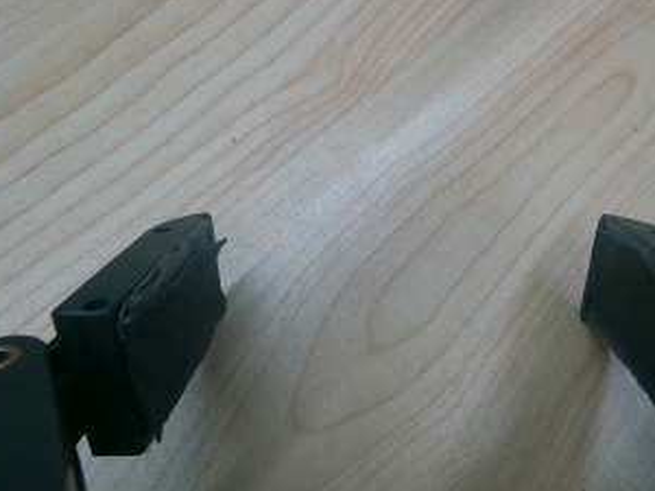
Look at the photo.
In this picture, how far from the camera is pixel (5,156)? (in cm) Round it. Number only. 13
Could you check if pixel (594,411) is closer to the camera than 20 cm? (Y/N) Y
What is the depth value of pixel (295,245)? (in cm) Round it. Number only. 11
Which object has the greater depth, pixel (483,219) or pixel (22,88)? pixel (22,88)
